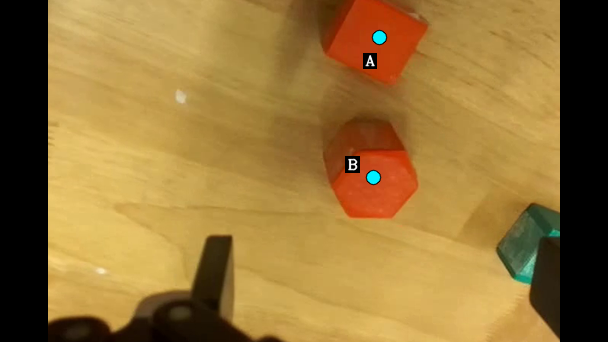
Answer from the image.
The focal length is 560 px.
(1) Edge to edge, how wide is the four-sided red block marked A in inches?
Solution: ~1.3 in
